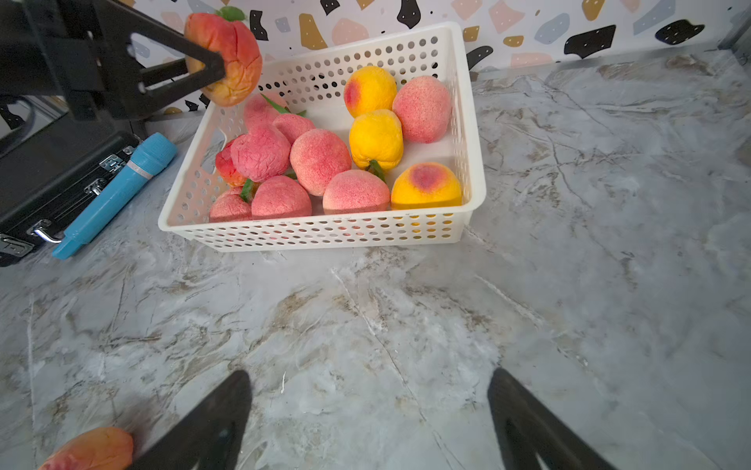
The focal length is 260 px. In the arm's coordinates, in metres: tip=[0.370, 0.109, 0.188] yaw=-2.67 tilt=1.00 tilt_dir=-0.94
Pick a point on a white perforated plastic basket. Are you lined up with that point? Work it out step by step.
White perforated plastic basket: pixel (423, 51)
Going straight down, the gripper lands at: (416, 391)
Gap right in the image: about 0.044 m
Gap up in the image: about 0.364 m
Image right, in the arm's axes = (cos(yaw), sin(yaw)) = (cos(-2.67), sin(-2.67)) = (-0.891, -0.454)
Image up, in the arm's axes = (-sin(yaw), cos(yaw)) = (0.454, -0.891)
Move = gap right * image right + gap up * image up = 0.044 * (-0.891, -0.454) + 0.364 * (0.454, -0.891) = (0.126, -0.344) m
New position = tip + move = (0.370, 0.109) + (0.126, -0.344) = (0.496, -0.235) m
Distance to move = sqrt(0.126^2 + (-0.344)^2) = 0.366 m
Lined up (within 0.02 m)? 0.366 >= 0.02, so no
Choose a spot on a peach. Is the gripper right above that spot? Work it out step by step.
Peach: pixel (421, 106)
Going straight down, the gripper lands at: (416, 391)
Gap right in the image: about 0.032 m
Gap up in the image: about 0.262 m
Image right, in the arm's axes = (cos(yaw), sin(yaw)) = (cos(-2.67), sin(-2.67)) = (-0.891, -0.454)
Image up, in the arm's axes = (-sin(yaw), cos(yaw)) = (0.454, -0.891)
Move = gap right * image right + gap up * image up = 0.032 * (-0.891, -0.454) + 0.262 * (0.454, -0.891) = (0.090, -0.248) m
New position = tip + move = (0.370, 0.109) + (0.090, -0.248) = (0.460, -0.139) m
Distance to move = sqrt(0.090^2 + (-0.248)^2) = 0.264 m
Lined up (within 0.02 m)? 0.264 >= 0.02, so no
